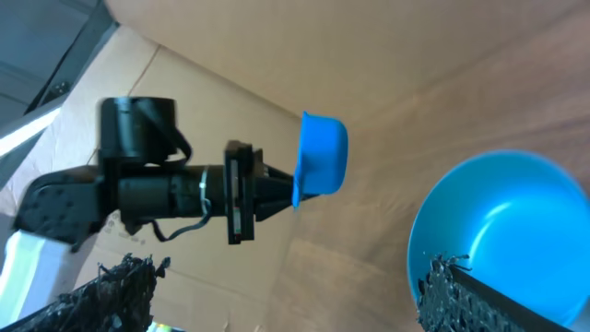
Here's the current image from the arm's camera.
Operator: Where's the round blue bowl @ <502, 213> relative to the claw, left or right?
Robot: Right
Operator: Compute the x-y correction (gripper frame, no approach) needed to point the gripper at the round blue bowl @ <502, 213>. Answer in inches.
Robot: 8.3 inches right, then 3.9 inches down
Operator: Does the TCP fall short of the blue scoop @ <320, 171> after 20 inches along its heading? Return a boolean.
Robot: False
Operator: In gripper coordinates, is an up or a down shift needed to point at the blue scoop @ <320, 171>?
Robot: Down
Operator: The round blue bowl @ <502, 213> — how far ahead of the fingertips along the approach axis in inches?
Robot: Roughly 7.1 inches
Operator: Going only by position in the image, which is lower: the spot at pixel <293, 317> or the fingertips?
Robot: The spot at pixel <293, 317>
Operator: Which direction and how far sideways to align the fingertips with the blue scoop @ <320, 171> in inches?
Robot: 1.0 inches right
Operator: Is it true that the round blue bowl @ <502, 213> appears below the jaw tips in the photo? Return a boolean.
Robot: False
